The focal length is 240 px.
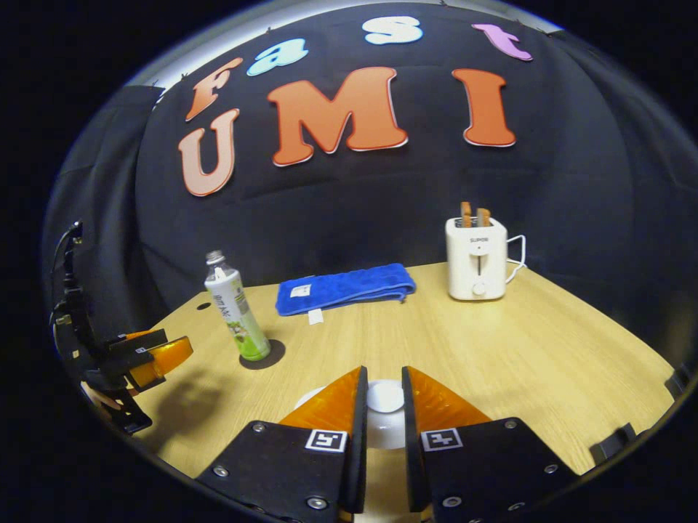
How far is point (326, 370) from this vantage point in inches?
12.54

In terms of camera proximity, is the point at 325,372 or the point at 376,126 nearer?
the point at 325,372

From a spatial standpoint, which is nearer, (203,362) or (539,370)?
(539,370)

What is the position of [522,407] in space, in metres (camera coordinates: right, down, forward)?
(0.188, 0.188, 0.155)

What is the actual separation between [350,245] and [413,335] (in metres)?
0.41

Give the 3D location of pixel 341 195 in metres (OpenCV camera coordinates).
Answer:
(-0.026, -0.221, 0.659)

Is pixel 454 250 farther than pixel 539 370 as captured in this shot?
Yes

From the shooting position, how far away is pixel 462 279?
1.482ft

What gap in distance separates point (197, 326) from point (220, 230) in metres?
0.38

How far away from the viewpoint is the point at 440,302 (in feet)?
1.58

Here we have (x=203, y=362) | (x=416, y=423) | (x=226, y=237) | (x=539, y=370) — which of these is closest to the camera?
(x=416, y=423)

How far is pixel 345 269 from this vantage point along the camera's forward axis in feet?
2.49

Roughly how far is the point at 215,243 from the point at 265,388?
2.124 ft

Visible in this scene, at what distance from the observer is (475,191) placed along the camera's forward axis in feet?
2.02

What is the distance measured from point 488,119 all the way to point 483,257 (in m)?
0.54

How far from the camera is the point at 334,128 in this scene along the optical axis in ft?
1.87

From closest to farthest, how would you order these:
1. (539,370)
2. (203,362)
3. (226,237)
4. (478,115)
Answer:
(539,370), (203,362), (478,115), (226,237)

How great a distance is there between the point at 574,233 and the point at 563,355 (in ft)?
2.04

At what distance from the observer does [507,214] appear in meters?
0.63

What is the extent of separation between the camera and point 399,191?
644mm

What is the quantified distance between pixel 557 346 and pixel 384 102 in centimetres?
77.8

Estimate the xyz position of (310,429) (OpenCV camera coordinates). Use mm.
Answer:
(-18, 74, 68)

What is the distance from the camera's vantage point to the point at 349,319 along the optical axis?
47.9 centimetres
